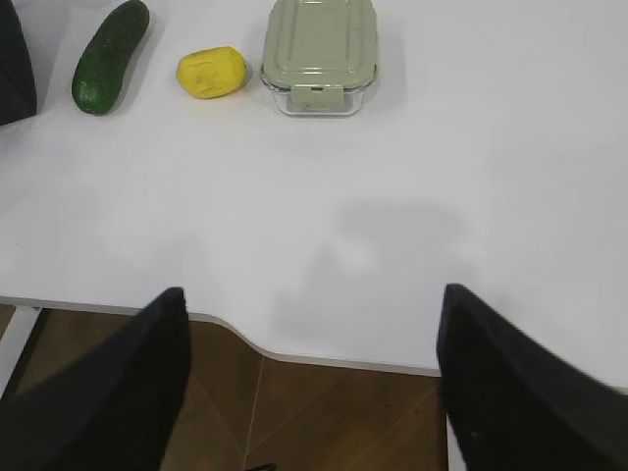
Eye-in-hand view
Q: Compared with the cucumber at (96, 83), which side edge of the frame is the lemon closer to, right or left?
A: right
Q: Measured horizontally, which side edge of the photo is a longer distance from the lemon: left or right?
A: right
Q: A crop window starts centred on the image; to move it farther from the cucumber, should it slide left or right?
A: right
